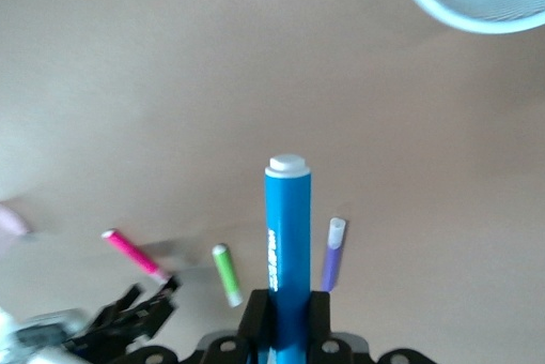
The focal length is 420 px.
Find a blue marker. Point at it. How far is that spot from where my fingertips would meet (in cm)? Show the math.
Where the fingertips would meet: at (292, 316), depth ≈ 16.4 cm
Blue marker: at (287, 175), depth ≈ 13.5 cm
Ahead = object depth - fingertip depth = 13.5 - 16.4 = -2.9 cm
Right of the fingertips ≈ 0.0 cm
Down from the fingertips ≈ -5.7 cm
Total distance = √(ahead² + right² + down²) = √((-2.9)² + 0.0² + (-5.7)²) = 6.4 cm
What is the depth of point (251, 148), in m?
0.421
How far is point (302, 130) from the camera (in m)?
0.381
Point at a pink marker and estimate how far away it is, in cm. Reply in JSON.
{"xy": [111, 236], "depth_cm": 65.1}
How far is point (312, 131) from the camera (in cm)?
37.8
